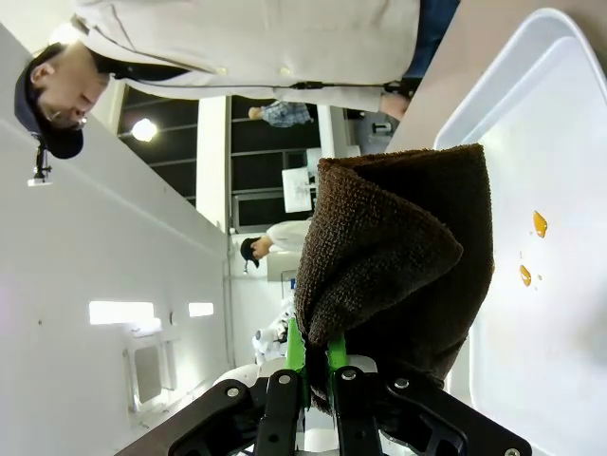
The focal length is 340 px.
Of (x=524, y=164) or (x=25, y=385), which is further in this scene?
(x=25, y=385)

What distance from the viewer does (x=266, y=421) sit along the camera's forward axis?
0.272 feet

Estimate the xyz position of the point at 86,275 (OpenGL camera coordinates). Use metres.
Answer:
(-1.515, -0.286, -2.086)

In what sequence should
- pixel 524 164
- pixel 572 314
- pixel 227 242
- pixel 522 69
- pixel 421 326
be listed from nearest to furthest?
pixel 421 326 → pixel 572 314 → pixel 522 69 → pixel 524 164 → pixel 227 242

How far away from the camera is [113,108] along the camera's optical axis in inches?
188.54

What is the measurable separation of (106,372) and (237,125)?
471.0cm

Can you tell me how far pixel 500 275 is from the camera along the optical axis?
1.036ft

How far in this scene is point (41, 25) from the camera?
5.703ft

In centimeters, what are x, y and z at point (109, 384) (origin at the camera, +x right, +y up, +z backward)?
(-141.9, -108.9, -209.6)

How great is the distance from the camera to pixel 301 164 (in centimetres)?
583.7

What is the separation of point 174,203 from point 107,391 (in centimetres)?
232.3

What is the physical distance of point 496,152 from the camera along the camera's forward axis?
0.305 metres

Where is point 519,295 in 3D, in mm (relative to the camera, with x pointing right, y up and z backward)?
(204, -58, -281)

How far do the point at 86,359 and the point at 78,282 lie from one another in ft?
1.723

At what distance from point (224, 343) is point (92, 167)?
11.492 ft

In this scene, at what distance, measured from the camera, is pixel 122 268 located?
2.583m

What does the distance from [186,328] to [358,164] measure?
13.132 ft

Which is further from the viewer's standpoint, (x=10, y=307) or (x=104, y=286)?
(x=104, y=286)

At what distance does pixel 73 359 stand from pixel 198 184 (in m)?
4.030

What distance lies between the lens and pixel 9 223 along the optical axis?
138.6 centimetres

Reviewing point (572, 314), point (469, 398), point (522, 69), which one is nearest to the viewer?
point (572, 314)

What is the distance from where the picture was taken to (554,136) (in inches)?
8.35

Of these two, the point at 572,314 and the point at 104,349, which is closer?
the point at 572,314
